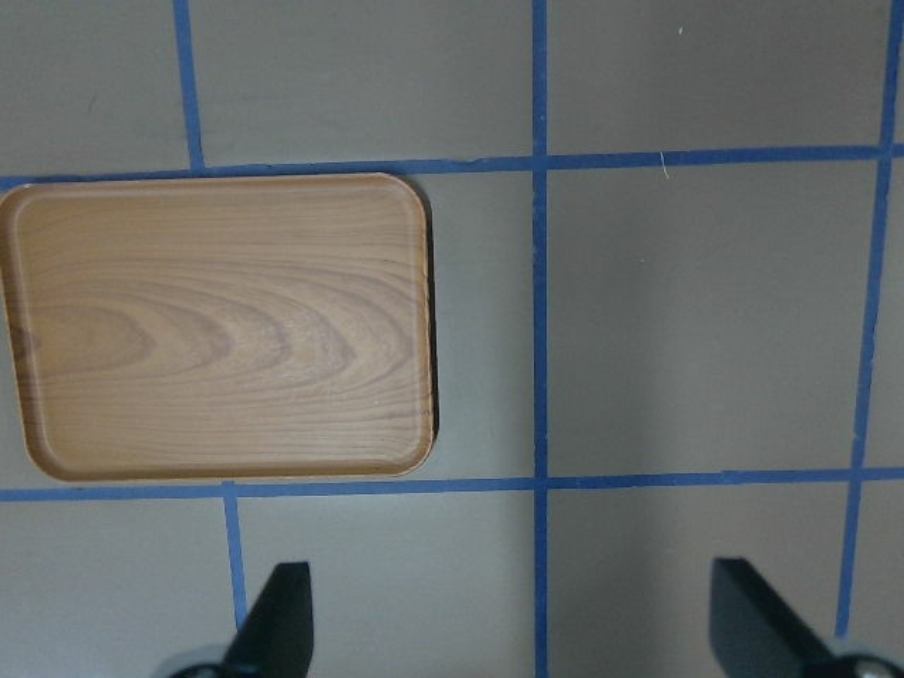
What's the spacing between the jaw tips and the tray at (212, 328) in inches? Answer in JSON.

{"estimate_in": 15.1}

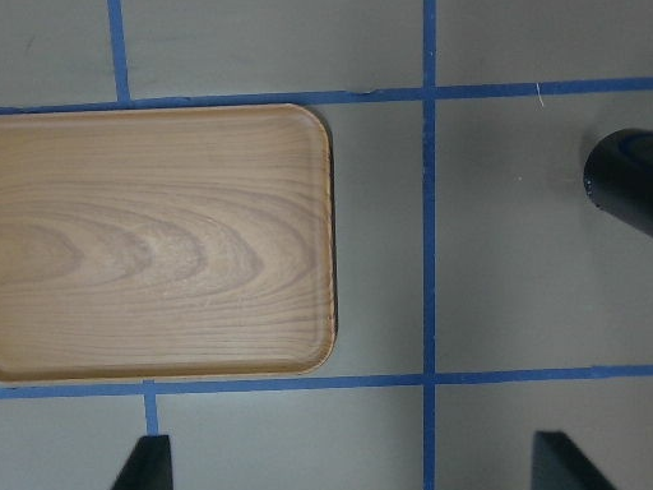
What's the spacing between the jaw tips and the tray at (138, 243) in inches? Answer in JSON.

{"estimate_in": 14.4}

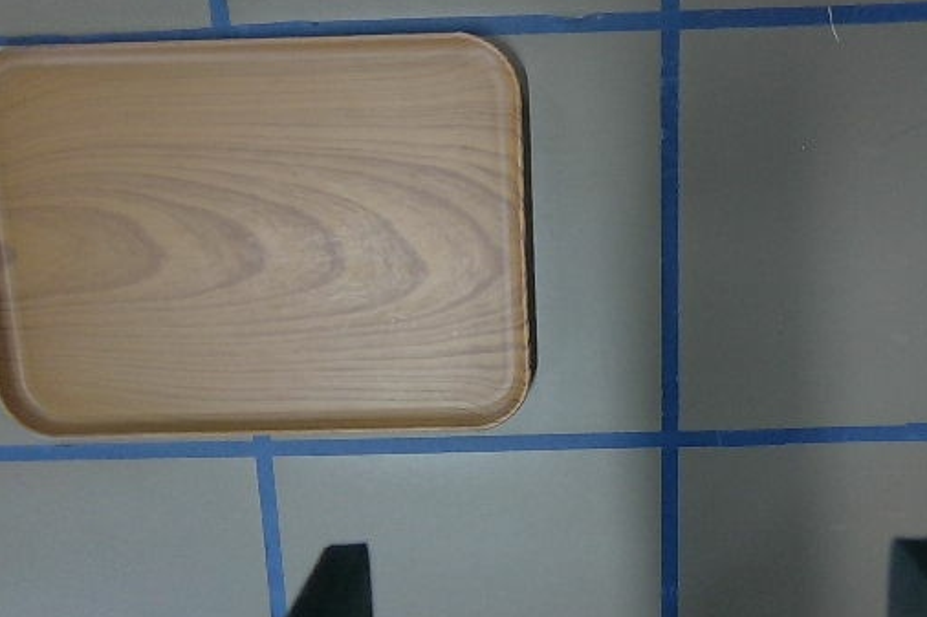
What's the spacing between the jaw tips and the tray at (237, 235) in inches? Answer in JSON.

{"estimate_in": 15.0}

